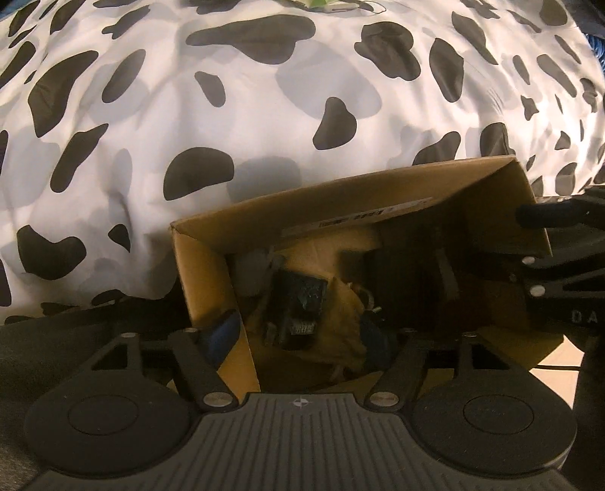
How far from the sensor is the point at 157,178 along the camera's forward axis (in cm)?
16.6

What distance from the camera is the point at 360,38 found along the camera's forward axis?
0.615 feet

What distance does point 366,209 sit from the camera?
20.3 cm

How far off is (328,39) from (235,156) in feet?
0.435

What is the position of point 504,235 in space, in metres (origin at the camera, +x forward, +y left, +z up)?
(0.204, -0.182, 0.015)

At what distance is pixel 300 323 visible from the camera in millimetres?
250

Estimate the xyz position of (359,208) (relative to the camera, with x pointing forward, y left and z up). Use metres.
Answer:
(0.196, -0.042, 0.031)

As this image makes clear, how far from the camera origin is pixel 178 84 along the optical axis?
0.157 m

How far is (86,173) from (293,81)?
0.534ft

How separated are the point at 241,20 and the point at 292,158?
145mm

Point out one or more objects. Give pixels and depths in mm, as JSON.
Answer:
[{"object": "black tissue pack", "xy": [298, 302], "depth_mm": 253}, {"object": "open cardboard box", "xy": [382, 188], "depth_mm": 174}]

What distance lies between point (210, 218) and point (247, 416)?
114 millimetres

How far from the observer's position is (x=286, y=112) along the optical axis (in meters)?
0.179

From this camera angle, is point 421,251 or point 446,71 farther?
point 421,251

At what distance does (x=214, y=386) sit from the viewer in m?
0.065

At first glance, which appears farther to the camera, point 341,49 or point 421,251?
point 421,251

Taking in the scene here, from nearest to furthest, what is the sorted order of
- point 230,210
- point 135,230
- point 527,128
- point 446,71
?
point 230,210 → point 135,230 → point 446,71 → point 527,128

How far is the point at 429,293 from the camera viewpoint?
0.936 feet
